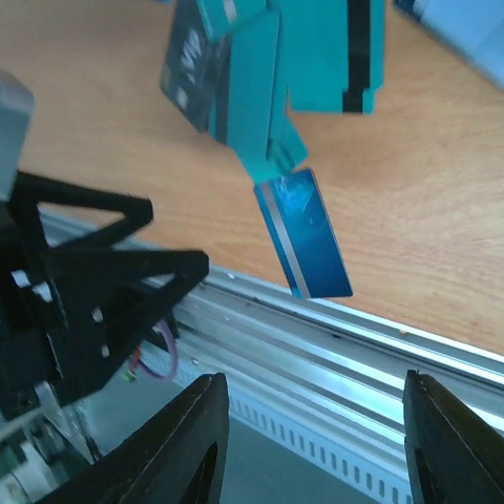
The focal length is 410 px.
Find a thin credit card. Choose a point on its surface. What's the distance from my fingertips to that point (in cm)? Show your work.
Where the fingertips would meet: pixel (315, 395), depth ≈ 9.5 cm
Thin credit card: pixel (289, 200), depth ≈ 26.5 cm
Forward = object depth - fingertip depth = 26.5 - 9.5 = 17.0 cm
Right of the fingertips ≈ -1.6 cm
Down from the fingertips ≈ -6.5 cm
Distance = √(forward² + right² + down²) = √(17.0² + (-1.6)² + (-6.5)²) = 18.3 cm
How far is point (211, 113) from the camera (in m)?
0.277
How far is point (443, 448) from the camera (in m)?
0.072
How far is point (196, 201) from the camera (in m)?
0.326
